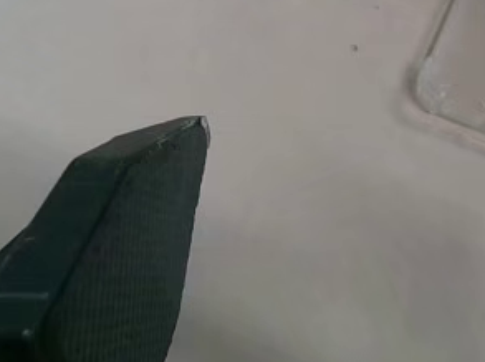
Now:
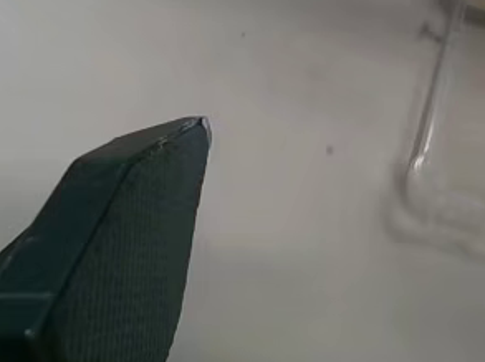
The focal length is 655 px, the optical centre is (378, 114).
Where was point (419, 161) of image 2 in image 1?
[429, 61]
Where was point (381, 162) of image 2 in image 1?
[397, 62]
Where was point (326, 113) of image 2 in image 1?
[356, 17]
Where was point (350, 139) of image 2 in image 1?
[373, 40]
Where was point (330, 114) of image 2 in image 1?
[358, 19]
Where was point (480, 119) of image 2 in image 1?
out of view
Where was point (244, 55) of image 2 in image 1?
out of view
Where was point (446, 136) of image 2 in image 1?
[454, 50]
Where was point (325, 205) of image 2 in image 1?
[346, 87]
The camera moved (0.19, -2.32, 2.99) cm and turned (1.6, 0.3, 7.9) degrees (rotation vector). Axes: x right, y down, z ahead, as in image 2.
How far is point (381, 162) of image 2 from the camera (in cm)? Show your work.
Same point in image 1: (397, 62)
Lens distortion: small
Without the rotation = (397, 62) rotated by (-1.6, -0.3, -7.9) degrees = (387, 78)
Disparity in y = 78 - 162 = -84 px
Pixels from centre = 78 - 114 = -36 px
Depth = (focal length × move down - pixels from centre × move ahead) / disparity = (655 × (-2.32) - (-36) × 2.99) / (-84) = (-1519.6 - (-107.64)) / (-84) = -1411.96 / (-84) = 16.8 cm
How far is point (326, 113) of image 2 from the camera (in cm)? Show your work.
Same point in image 1: (356, 17)
Lens distortion: small
Without the rotation = (356, 17) rotated by (-1.6, -0.3, -7.9) degrees = (341, 40)
Disparity in y = 40 - 113 = -73 px
Pixels from centre = 40 - 114 = -74 px
Depth = (focal length × move down - pixels from centre × move ahead) / disparity = (655 × (-2.32) - (-74) × 2.99) / (-73) = (-1519.6 - (-221.26)) / (-73) = -1298.34 / (-73) = 17.8 cm
